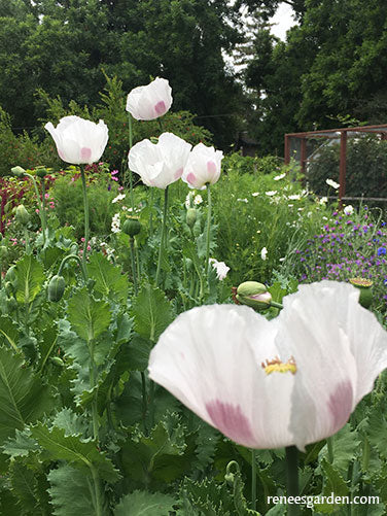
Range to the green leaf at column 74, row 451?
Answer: Around 89.6 cm
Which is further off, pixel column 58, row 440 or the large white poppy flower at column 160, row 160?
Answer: The large white poppy flower at column 160, row 160
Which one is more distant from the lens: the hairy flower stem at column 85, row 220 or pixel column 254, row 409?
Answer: The hairy flower stem at column 85, row 220
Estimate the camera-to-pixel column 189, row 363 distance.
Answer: Around 58.4 cm
